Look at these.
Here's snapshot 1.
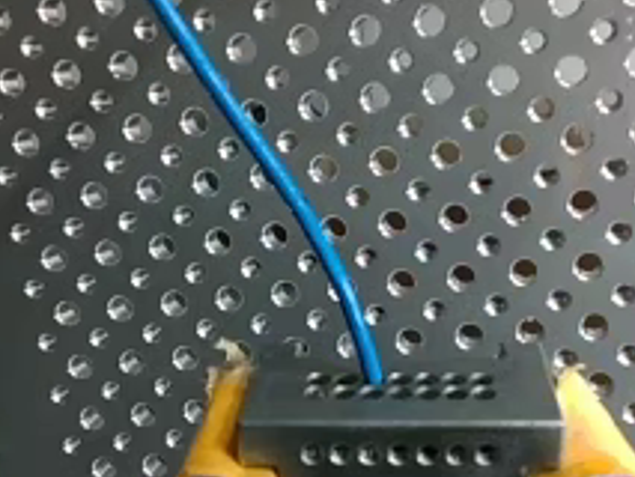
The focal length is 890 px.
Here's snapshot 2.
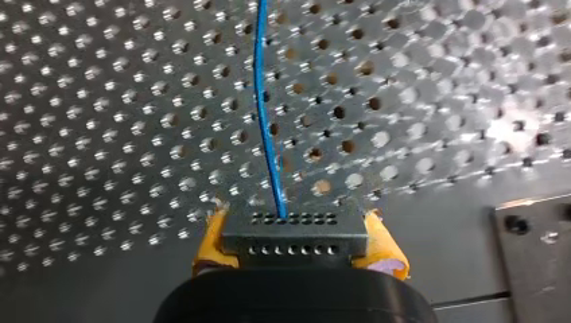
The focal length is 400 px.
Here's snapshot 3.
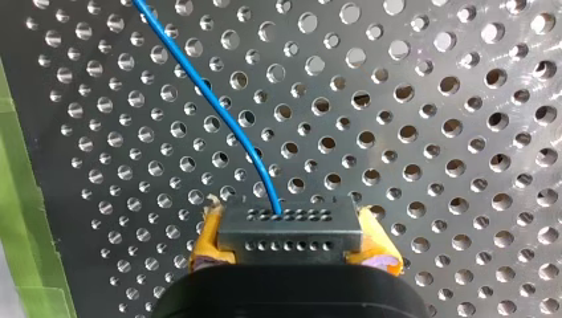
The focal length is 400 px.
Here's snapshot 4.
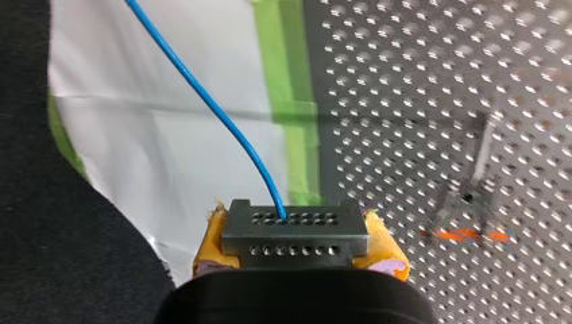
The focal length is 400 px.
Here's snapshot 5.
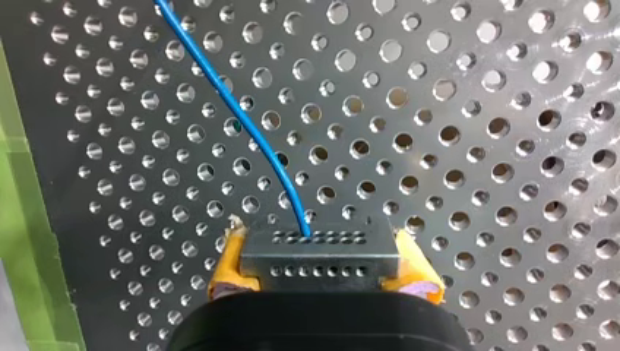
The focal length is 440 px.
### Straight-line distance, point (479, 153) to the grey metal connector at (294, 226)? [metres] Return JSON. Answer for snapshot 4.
{"result_m": 0.280}

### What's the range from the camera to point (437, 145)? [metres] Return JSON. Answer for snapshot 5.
{"result_m": 0.198}

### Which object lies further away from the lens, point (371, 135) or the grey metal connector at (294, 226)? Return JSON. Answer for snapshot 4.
{"result": "point (371, 135)"}

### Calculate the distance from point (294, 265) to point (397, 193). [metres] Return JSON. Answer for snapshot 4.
{"result_m": 0.303}

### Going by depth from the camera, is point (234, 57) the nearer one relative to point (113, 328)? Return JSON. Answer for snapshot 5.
{"result": true}

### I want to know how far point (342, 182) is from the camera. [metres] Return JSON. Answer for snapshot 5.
{"result_m": 0.212}

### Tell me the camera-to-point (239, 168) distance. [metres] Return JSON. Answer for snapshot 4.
{"result_m": 0.490}

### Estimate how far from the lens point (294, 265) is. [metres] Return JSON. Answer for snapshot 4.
{"result_m": 0.115}

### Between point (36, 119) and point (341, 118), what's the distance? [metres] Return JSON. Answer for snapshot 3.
{"result_m": 0.179}

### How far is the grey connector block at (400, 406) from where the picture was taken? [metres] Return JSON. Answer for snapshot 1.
{"result_m": 0.113}

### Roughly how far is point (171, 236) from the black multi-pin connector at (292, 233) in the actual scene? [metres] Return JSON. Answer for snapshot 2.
{"result_m": 0.161}

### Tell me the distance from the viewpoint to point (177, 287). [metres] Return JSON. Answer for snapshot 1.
{"result_m": 0.311}

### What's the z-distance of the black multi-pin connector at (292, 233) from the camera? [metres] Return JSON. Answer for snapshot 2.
{"result_m": 0.113}

